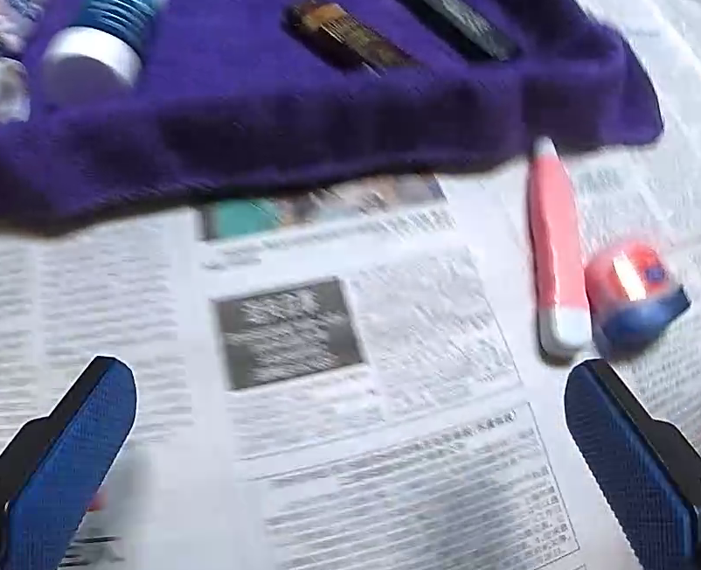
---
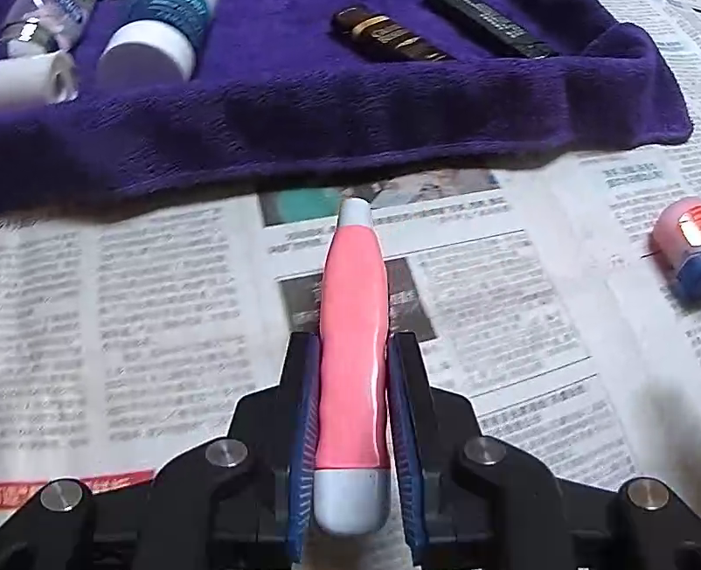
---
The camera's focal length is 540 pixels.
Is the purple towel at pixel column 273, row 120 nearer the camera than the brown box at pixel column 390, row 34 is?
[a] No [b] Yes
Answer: [b]
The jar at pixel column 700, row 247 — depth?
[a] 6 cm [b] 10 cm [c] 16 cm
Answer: [c]
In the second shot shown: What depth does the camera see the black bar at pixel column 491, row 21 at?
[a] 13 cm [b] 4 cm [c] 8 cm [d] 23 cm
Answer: [d]
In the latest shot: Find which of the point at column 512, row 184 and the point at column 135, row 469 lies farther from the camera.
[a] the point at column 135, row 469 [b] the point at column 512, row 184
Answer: [b]
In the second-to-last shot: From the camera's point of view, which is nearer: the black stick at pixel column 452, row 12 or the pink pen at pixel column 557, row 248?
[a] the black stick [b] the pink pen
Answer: [b]
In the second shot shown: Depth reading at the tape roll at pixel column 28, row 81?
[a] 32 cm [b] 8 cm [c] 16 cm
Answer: [c]
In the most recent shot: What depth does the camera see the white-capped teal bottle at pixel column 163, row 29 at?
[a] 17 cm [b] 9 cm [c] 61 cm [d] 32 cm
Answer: [a]
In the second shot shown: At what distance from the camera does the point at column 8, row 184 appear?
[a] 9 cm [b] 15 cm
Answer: [b]
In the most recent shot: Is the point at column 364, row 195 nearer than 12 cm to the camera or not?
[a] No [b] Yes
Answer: [a]
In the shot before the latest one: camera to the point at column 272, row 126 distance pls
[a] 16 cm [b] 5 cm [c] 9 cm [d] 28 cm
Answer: [a]
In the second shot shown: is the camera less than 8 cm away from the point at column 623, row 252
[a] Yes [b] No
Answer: [b]
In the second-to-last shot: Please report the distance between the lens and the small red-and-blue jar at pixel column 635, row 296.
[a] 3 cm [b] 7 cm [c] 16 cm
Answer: [c]
